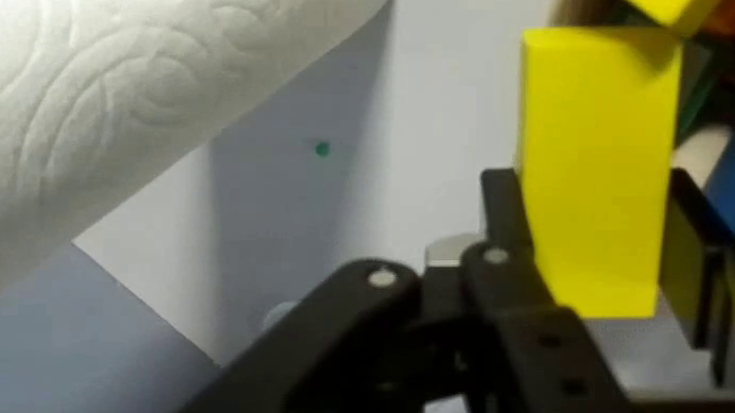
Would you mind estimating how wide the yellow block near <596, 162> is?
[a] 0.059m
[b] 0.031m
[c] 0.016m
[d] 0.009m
b

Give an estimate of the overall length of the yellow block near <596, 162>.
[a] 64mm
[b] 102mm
a

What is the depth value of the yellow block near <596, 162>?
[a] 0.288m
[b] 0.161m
b

